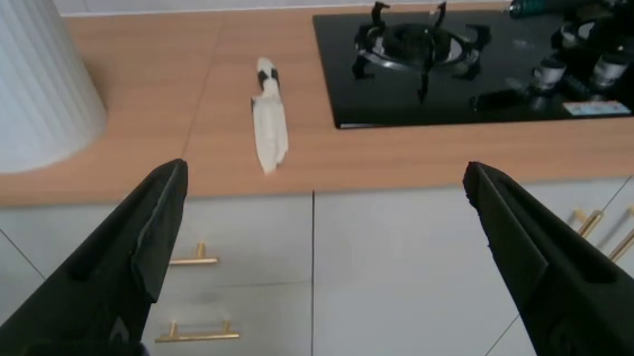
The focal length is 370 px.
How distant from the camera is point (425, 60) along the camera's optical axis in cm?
56.0

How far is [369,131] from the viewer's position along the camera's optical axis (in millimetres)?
446

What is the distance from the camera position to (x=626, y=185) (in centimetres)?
45.4

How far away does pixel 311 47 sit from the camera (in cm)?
59.0

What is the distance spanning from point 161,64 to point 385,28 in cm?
37.8

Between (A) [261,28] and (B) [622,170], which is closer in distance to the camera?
(B) [622,170]

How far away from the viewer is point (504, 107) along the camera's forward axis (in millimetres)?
489

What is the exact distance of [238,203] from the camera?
0.426m

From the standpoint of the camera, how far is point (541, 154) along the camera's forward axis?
42.9cm

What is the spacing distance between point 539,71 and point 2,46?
2.142 feet

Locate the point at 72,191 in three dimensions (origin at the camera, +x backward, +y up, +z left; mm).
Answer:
(-390, -15, 271)

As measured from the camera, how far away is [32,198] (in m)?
0.394

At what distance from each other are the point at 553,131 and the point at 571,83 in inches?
5.31

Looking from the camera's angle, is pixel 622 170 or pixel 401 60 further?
pixel 401 60

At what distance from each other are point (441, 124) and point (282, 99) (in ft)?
0.677

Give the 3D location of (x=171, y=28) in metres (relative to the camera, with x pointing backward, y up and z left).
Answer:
(-0.646, 0.271, 0.264)

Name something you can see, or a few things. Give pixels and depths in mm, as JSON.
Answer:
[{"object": "holder", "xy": [12, 80], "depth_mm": 357}, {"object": "knife", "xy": [270, 129], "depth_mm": 426}]
